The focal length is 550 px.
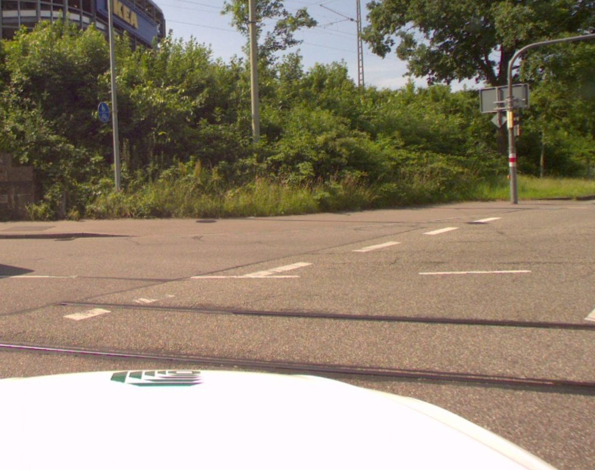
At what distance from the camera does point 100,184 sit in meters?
16.7

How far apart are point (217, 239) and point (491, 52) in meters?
30.9

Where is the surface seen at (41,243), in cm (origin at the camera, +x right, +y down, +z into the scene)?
(-569, 28, 1153)

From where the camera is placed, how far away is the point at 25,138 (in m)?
16.8

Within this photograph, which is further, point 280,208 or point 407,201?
point 407,201

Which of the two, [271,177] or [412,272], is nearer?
[412,272]

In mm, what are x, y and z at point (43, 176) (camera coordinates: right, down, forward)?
(-7939, -1715, 16018)

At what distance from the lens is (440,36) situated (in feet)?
134

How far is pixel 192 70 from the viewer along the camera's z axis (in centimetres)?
2273

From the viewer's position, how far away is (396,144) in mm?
25334

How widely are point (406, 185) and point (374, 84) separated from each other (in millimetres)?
22535

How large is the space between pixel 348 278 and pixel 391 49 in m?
33.7

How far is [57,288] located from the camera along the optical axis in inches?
265

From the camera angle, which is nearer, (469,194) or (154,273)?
(154,273)

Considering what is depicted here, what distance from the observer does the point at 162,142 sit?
58.9ft

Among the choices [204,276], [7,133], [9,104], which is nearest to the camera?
[204,276]

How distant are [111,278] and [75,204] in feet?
30.3

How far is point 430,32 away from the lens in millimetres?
34012

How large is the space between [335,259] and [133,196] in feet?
27.4

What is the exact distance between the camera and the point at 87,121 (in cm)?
1844

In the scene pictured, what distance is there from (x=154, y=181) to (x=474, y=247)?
1009cm

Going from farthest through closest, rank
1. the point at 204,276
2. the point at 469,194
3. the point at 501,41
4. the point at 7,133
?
1. the point at 501,41
2. the point at 469,194
3. the point at 7,133
4. the point at 204,276

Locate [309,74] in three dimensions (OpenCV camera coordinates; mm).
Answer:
(604, -9240, 32738)
